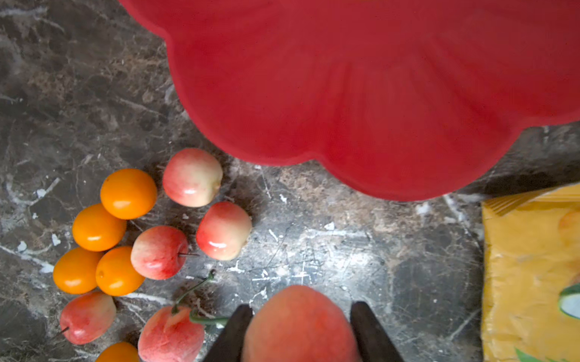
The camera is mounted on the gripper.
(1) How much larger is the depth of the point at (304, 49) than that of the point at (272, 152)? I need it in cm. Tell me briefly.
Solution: Close to 3.1 centimeters.
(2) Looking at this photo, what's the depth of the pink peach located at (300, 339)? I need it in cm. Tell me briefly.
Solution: Looks like 7.1 centimeters.
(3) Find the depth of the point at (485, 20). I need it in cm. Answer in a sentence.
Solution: I'd estimate 12.7 centimeters.
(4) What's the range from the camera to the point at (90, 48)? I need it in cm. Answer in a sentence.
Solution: The camera is 18.6 centimeters from the point at (90, 48).
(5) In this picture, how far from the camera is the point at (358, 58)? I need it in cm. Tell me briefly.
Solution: About 14.9 centimeters from the camera.
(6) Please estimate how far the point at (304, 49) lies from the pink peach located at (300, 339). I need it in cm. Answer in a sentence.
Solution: I'd say 14.2 centimeters.
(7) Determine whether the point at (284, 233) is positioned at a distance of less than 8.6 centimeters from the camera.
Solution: No
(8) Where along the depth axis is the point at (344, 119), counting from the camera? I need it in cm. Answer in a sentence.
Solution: That's 13.5 centimeters.
